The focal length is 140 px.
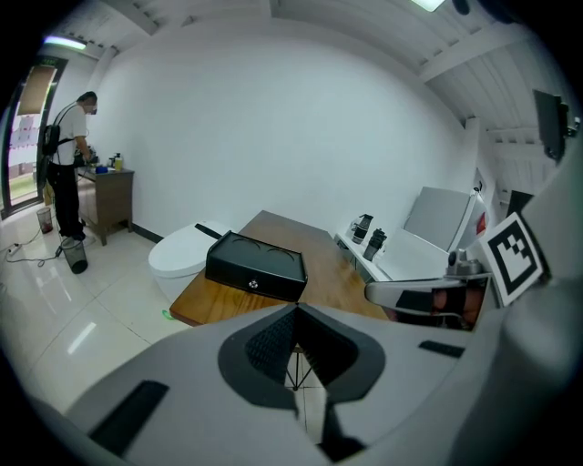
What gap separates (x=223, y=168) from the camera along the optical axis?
0.972 m

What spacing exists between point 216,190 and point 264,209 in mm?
446

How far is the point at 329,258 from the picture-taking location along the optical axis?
2.195ft

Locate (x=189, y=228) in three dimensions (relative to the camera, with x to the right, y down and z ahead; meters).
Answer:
(-0.771, -0.050, 0.875)

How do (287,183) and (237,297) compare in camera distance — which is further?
(287,183)

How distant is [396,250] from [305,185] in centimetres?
76.8

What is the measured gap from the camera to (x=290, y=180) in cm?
101.9

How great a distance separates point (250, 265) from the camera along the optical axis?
0.298 metres

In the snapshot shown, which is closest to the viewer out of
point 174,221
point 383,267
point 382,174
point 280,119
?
point 383,267

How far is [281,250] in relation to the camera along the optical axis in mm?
413

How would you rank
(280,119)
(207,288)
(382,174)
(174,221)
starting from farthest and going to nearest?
(174,221) > (382,174) > (280,119) > (207,288)

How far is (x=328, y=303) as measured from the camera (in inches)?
14.47

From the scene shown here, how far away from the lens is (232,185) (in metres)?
1.021

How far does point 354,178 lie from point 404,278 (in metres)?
0.820

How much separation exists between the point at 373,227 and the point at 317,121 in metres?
1.008

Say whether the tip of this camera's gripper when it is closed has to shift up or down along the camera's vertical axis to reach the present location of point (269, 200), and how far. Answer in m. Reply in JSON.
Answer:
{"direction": "up", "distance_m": 0.333}

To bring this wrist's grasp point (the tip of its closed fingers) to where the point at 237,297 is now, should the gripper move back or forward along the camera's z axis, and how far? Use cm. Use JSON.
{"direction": "forward", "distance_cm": 17.5}

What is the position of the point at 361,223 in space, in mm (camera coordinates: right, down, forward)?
(515, -95, 1003)

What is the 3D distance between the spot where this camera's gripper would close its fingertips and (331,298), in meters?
0.333

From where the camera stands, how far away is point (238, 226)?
1.134 metres

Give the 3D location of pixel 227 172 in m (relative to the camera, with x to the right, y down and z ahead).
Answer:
(-0.538, -0.508, 0.984)

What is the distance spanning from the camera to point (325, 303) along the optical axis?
364 mm

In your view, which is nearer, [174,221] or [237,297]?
[237,297]

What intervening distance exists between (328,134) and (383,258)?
95.8 centimetres

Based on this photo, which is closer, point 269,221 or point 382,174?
point 269,221

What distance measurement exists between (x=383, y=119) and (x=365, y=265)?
1.200 metres

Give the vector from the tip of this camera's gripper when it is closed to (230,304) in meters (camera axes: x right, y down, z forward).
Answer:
(-0.146, 0.094, 0.151)
